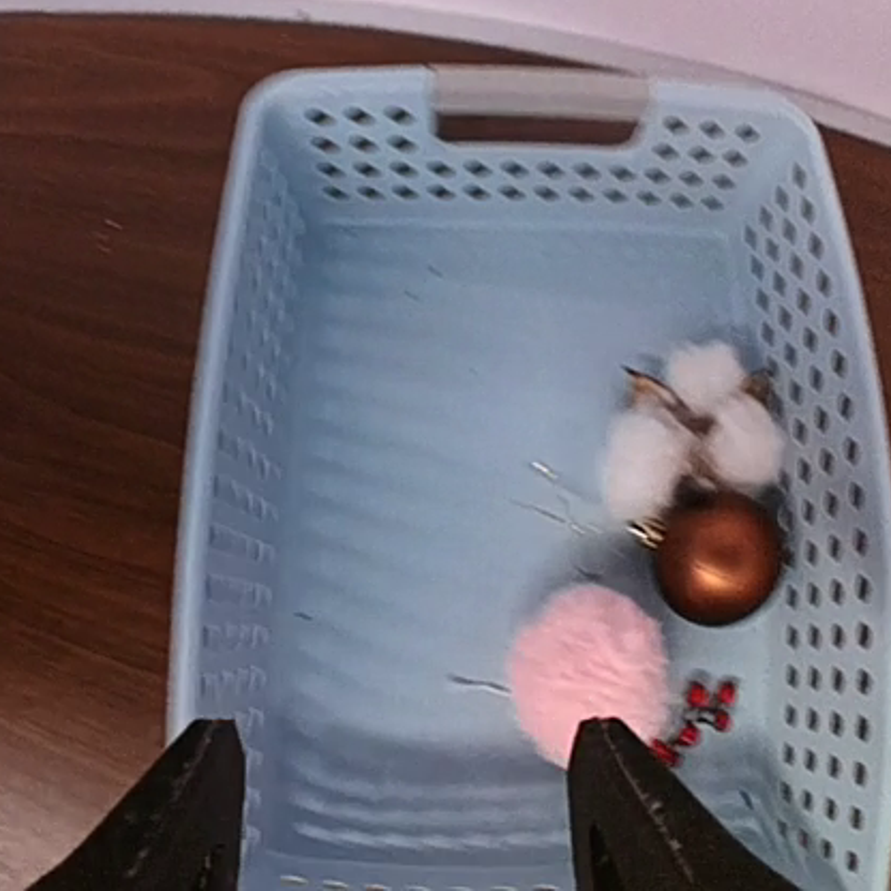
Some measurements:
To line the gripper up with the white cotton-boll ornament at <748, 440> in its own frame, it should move 124 mm right and 30 mm down.
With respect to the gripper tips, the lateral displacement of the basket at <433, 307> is 14 mm right.
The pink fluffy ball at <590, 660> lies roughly 140 mm from the fingertips.
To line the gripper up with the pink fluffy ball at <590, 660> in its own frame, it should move 60 mm right and 82 mm down.
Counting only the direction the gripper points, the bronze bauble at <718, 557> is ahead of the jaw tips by 116 mm.
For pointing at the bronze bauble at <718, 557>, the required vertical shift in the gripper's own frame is down.
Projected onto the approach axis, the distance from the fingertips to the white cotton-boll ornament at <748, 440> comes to 146 mm.
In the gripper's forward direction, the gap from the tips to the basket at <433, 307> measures 224 mm.
